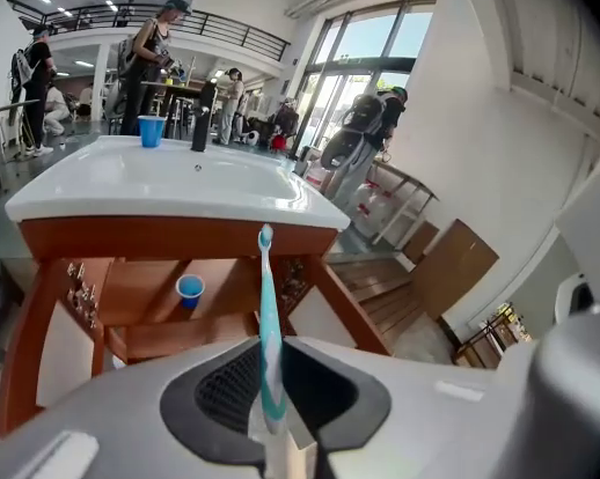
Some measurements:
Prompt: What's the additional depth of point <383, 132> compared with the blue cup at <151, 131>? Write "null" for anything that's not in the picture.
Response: 1.16 meters

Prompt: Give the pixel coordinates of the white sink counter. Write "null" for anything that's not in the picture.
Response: <136, 197>

